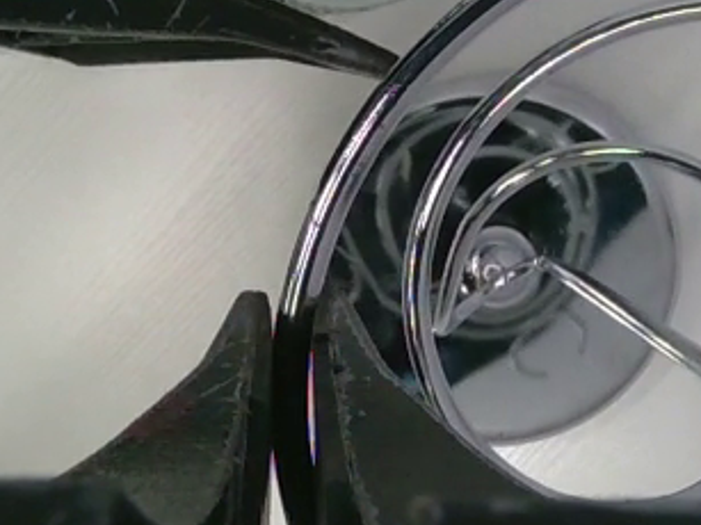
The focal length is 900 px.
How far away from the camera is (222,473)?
0.079m

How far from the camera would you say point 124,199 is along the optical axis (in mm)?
386

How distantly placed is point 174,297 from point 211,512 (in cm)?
32.8

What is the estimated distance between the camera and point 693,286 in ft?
1.195

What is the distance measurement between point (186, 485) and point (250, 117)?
0.314 metres

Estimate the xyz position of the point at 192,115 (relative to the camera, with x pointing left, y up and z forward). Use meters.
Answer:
(0.068, 0.064, 0.380)

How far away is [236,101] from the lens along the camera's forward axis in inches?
14.87

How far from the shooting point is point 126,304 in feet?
1.276

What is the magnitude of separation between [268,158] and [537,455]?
6.56 inches

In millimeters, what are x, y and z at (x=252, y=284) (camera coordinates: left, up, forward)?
(42, -9, 383)

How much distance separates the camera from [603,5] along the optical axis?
1.168 ft

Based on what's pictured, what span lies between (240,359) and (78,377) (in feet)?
1.001

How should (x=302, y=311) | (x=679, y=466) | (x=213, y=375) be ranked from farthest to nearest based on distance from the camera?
(x=679, y=466) → (x=302, y=311) → (x=213, y=375)

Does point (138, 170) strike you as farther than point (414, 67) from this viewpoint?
Yes

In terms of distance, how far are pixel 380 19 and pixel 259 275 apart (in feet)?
0.387

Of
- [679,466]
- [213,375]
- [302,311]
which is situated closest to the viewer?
[213,375]

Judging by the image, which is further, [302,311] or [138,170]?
[138,170]

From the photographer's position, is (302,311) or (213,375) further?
(302,311)

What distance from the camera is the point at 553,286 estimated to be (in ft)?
1.161

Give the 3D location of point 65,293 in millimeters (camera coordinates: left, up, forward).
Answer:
(126, -13, 392)

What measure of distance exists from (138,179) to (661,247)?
0.218 meters

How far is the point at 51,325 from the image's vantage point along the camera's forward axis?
1.290ft

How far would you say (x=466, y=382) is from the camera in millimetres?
363
